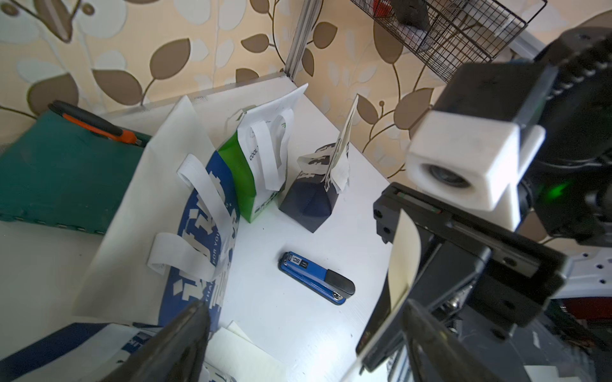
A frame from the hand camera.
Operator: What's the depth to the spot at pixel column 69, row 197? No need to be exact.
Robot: It's roughly 318 millimetres from the lens.
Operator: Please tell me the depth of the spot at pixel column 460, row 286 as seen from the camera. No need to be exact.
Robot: Roughly 126 millimetres from the viewpoint.
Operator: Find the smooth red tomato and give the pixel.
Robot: I'd need a view that shows the smooth red tomato, and this one doesn't.
